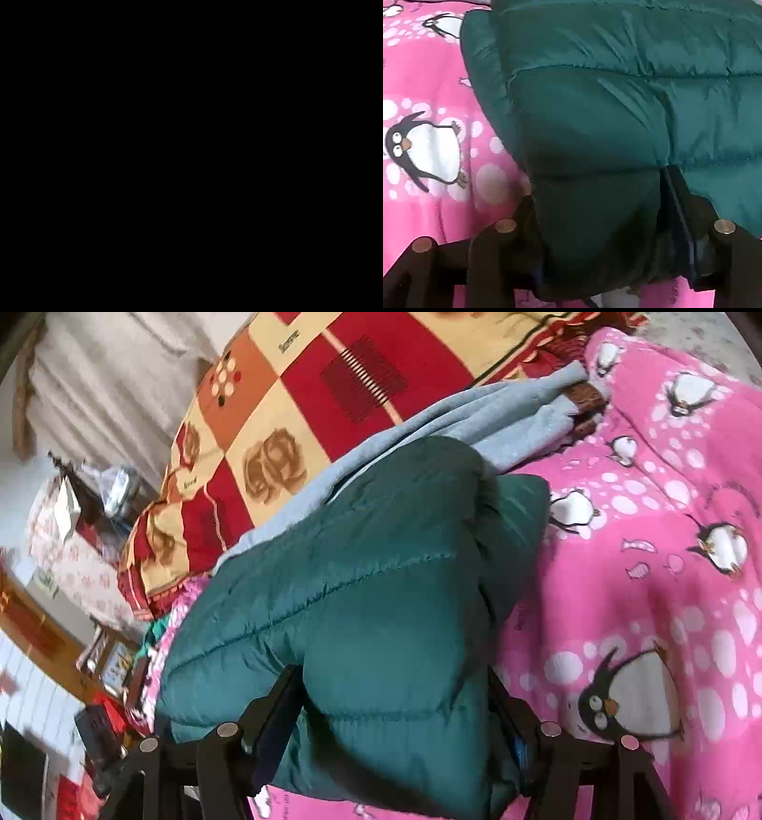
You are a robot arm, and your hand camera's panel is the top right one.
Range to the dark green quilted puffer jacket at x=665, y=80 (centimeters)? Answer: 11.1 cm
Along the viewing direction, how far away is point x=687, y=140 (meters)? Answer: 0.105 m
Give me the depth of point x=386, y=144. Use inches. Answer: 5.6 in
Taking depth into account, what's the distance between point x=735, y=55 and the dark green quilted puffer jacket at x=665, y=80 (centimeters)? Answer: 4.5 cm
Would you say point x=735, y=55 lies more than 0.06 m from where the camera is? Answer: Yes
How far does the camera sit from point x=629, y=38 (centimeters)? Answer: 11.4 cm
